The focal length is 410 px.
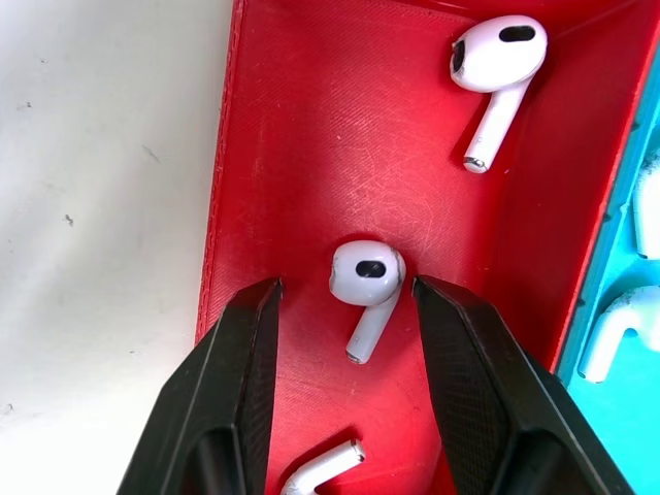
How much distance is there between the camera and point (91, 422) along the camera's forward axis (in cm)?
11.4

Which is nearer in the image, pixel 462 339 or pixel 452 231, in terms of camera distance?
pixel 462 339

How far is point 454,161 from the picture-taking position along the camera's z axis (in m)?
0.10

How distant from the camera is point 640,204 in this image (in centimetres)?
9.4

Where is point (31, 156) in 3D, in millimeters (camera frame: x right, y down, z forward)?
(-71, -22, 97)

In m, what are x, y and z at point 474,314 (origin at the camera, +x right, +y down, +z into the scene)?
(0.027, 0.012, 0.073)

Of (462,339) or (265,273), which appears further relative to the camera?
(265,273)

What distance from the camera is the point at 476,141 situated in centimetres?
9.5

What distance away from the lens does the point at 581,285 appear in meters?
0.08

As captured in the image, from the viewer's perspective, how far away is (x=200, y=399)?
60 millimetres

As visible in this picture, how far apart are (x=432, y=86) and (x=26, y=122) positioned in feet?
0.32

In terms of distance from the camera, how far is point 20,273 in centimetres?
10.3

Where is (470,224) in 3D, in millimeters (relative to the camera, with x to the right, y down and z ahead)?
(37, -6, 104)

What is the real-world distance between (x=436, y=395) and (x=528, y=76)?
7.3 centimetres

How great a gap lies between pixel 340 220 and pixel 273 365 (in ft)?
0.13

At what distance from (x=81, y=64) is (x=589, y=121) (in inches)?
4.40

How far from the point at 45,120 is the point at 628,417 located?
17.3 centimetres

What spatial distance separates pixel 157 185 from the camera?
3.90 inches

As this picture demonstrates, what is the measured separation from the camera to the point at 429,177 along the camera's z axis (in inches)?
3.98

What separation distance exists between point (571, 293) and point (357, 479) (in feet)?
0.27
